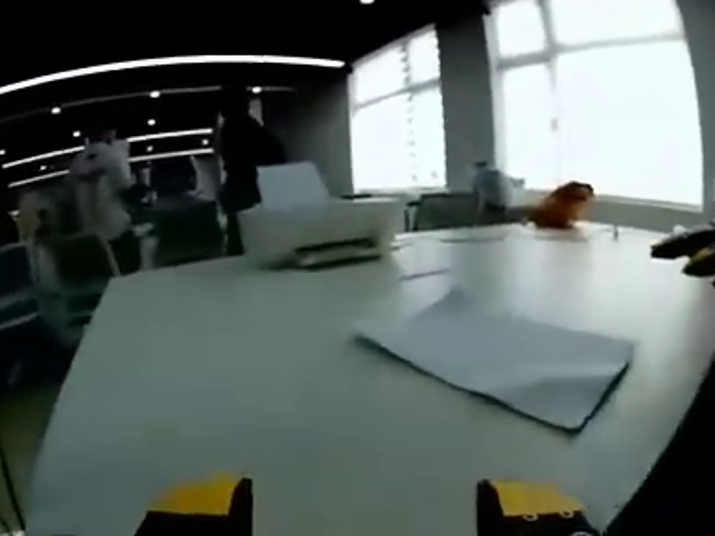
I'd like the distance from the camera to pixel <312, 349>. Answer in a sentence. From the viewpoint of this photo, pixel <312, 349> is 443 mm away.
If you stretched a string from pixel <59, 354> straight to pixel <118, 505>, how long would it be? Answer in a sentence. Going straight from pixel <59, 354> to pixel <118, 505> covers 2562 mm.
Pixel <511, 231> — depth? Answer in a sentence. The camera depth at pixel <511, 231> is 1486 mm.
Which of these two is further from the camera: pixel <386, 380>, pixel <59, 354>? Answer in a sentence. Comparing pixel <59, 354> and pixel <386, 380>, the more distant object is pixel <59, 354>.
Kindly provide the distance between pixel <428, 501> and pixel <511, 231>. Answer in a sentence. The Euclidean distance from pixel <428, 501> to pixel <511, 231> measures 1443 mm.
Checking: how far is pixel <389, 332> from pixel <312, 349>? Answer in a sentence. The actual distance between pixel <389, 332> and pixel <312, 349> is close to 101 mm.
Am I right that pixel <389, 332> is closer to the camera than pixel <118, 505>, or not? True or false? false
Looking at this photo, what's the depth of pixel <428, 501>? Answer in a sentence. The camera is separated from pixel <428, 501> by 197 mm.
